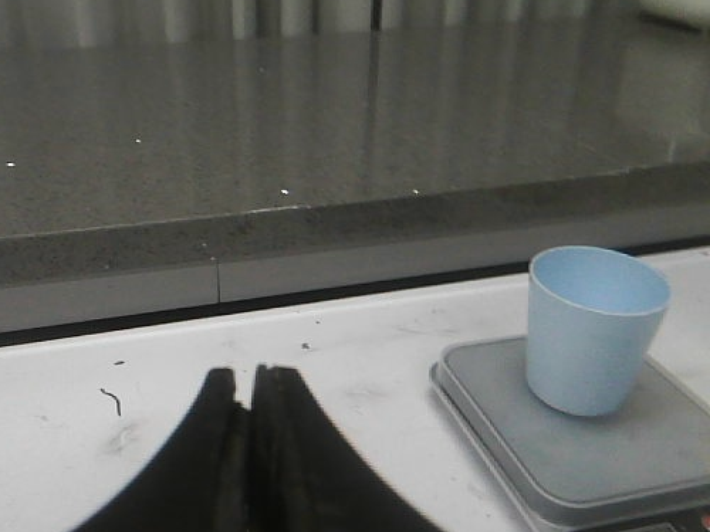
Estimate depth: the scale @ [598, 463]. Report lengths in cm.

39.2 centimeters

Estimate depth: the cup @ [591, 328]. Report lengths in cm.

38.4 centimeters

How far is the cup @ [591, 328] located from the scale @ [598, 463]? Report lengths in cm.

7.7 centimeters

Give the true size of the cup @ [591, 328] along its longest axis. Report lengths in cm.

10.3 centimeters

